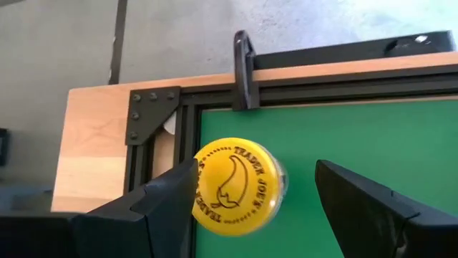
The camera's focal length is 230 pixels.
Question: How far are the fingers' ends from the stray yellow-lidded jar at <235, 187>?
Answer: Looks like 1.2 centimeters.

